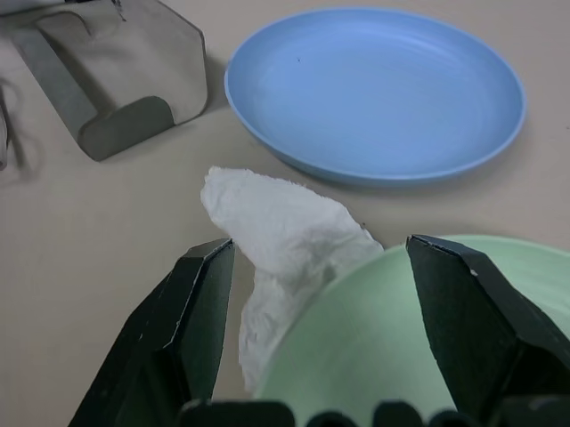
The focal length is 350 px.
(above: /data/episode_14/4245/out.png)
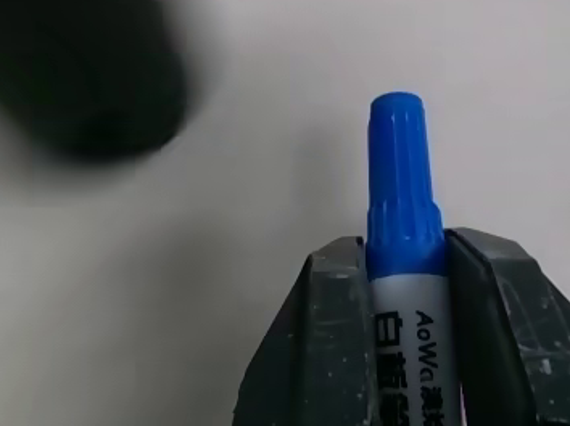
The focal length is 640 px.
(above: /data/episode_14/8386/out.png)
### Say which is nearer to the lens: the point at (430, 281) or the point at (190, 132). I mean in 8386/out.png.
The point at (430, 281)

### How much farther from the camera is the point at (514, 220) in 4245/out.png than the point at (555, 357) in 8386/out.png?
116 millimeters

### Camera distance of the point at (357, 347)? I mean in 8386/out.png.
~70 millimeters

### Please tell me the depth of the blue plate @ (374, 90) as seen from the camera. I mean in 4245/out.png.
~253 millimeters

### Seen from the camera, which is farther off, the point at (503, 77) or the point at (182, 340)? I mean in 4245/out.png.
The point at (503, 77)

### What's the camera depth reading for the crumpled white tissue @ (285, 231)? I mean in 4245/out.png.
~134 millimeters

